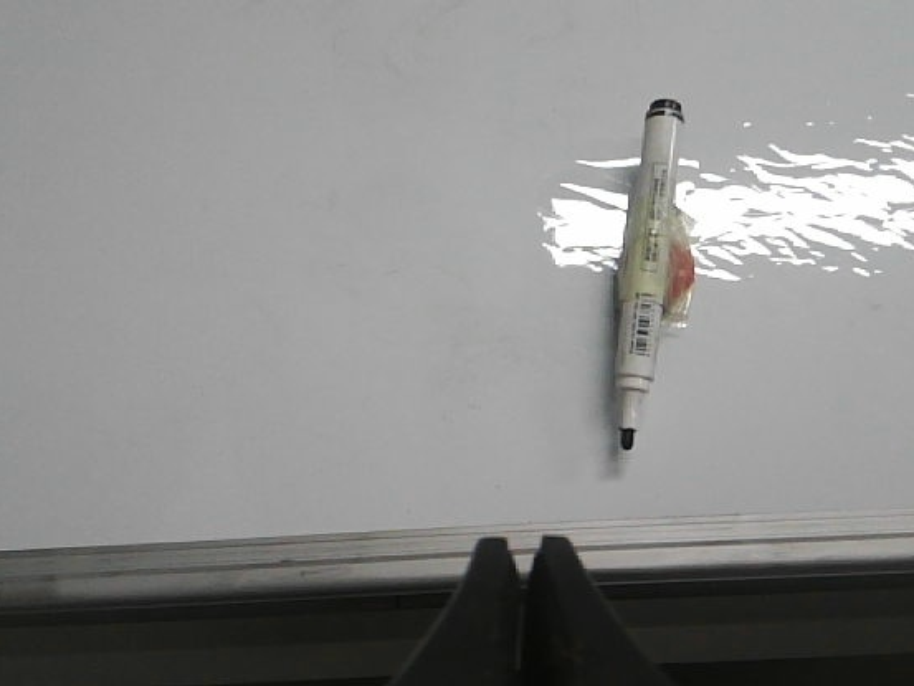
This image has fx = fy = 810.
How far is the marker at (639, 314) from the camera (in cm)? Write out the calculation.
Actual size: about 13.6 cm
Opposite edges: (626, 449), (660, 100)
Size in pixels = sqrt((660 - 626)^2 + (449 - 100)^2) = 351 px
Depth = focal length * actual size / size in pixels = 810 * 13.6 / 351 = 31.4 cm
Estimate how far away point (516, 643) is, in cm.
9.5
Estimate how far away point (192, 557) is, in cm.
28.8
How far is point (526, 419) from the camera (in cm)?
30.7
